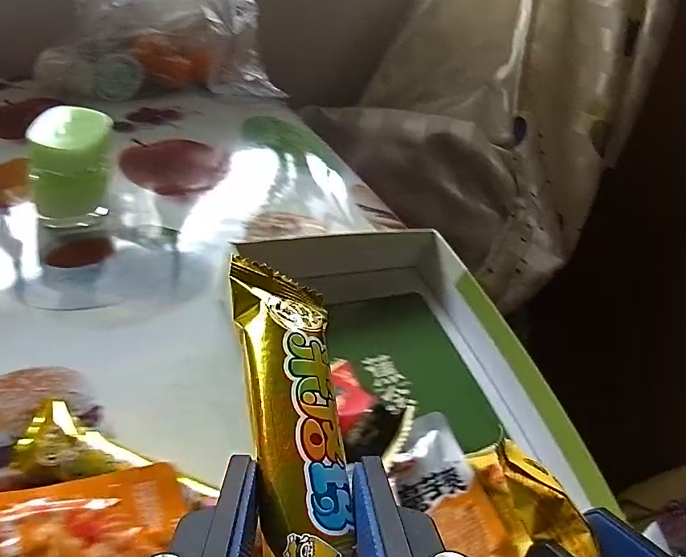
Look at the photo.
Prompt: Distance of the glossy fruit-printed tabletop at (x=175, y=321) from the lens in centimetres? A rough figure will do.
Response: 26 centimetres

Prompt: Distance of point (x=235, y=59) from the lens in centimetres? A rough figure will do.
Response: 41 centimetres

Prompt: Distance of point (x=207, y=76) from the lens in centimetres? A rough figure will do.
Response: 43 centimetres

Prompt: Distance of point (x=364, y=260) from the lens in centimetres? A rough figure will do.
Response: 32 centimetres

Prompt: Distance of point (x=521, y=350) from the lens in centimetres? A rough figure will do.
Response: 28 centimetres

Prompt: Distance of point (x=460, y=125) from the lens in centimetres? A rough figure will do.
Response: 63 centimetres

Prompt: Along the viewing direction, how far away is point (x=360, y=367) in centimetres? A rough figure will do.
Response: 27 centimetres

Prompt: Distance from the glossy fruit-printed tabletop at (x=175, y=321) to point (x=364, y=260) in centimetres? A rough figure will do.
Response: 13 centimetres

